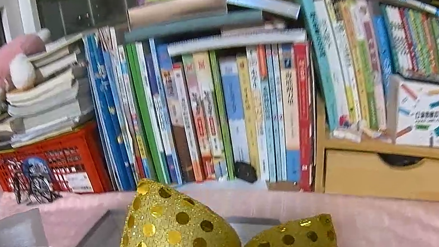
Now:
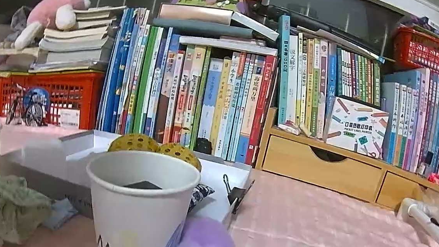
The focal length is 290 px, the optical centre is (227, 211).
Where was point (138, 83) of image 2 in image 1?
[140, 121]
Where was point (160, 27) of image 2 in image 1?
[137, 43]
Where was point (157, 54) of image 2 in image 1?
[148, 78]
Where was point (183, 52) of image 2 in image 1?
[180, 65]
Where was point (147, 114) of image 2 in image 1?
[166, 152]
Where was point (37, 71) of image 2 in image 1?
[20, 145]
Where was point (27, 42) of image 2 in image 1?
out of view
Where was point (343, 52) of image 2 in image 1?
[389, 10]
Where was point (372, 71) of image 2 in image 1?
[430, 29]
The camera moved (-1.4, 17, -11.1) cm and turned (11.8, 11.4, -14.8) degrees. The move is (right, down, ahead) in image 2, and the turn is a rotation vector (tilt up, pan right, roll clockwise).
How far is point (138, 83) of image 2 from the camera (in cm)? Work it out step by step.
Same point in image 1: (140, 121)
Lens distortion: too large to triangulate
Depth ≈ 55.9 cm
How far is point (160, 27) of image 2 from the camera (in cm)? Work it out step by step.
Same point in image 1: (137, 43)
Lens distortion: too large to triangulate
Depth ≈ 50.8 cm
